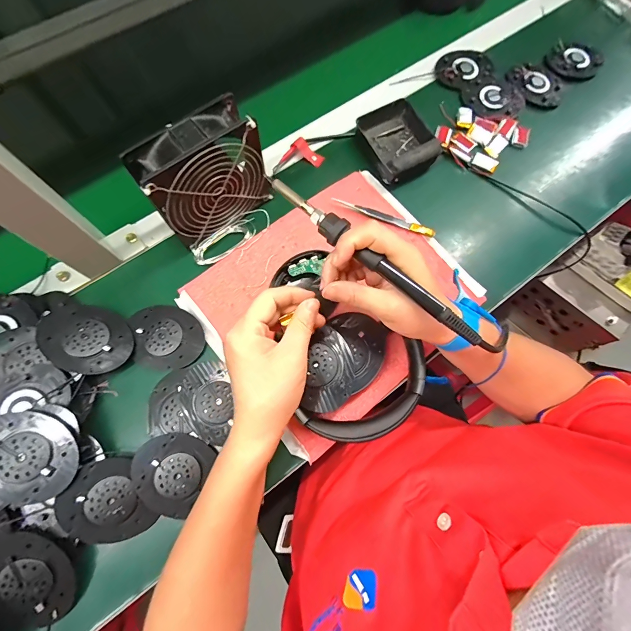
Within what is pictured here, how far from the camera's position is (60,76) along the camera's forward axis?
2.848 feet

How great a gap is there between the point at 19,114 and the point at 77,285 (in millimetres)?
742

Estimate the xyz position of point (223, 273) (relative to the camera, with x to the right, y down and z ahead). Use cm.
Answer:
(-10.3, -4.7, 37.1)

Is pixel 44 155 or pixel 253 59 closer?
pixel 253 59

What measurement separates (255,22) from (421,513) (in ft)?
3.02

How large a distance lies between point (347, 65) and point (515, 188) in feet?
1.61

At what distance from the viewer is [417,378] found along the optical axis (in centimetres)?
32.7

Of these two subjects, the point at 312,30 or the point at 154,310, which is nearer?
the point at 154,310

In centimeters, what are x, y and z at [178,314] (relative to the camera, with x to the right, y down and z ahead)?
(-15.1, -0.1, 36.3)

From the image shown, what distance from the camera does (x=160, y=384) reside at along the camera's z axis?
34.2 centimetres

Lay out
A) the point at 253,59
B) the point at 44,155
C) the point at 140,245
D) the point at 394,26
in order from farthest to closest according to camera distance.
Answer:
the point at 44,155
the point at 253,59
the point at 394,26
the point at 140,245

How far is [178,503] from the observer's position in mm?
307

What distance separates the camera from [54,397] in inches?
12.39

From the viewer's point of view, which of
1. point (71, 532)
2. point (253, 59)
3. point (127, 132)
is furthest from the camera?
point (127, 132)

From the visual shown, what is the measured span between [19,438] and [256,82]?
2.744ft

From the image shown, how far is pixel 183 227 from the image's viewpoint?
0.34 meters

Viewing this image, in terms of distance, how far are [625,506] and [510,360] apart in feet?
0.49

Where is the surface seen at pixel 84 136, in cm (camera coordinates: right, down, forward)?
(-63.5, -49.0, 90.3)

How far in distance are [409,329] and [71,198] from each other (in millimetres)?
1040

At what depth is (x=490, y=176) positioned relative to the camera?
0.43m

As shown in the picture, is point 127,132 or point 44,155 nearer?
point 44,155

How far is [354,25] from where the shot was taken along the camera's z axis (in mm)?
636

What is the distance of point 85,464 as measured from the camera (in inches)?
11.98
